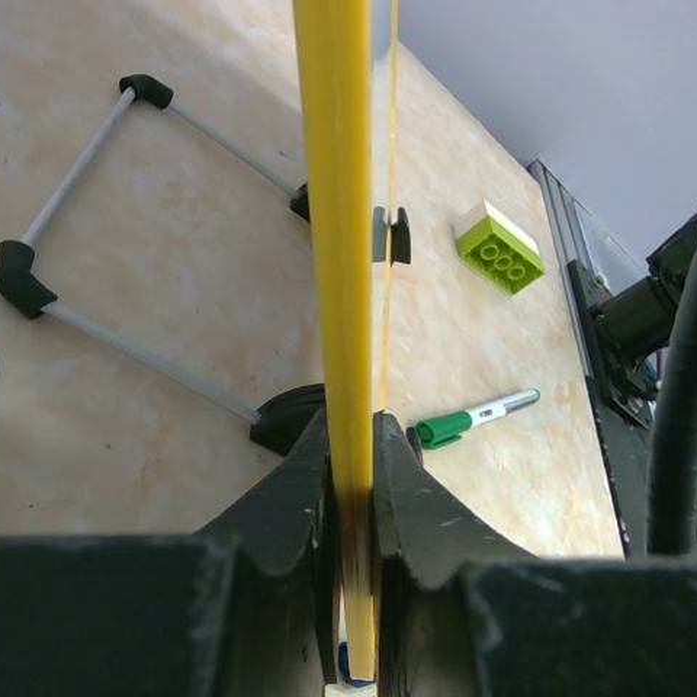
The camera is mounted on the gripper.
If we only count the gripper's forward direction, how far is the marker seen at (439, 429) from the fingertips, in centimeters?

8.6

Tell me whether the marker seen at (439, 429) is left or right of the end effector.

right

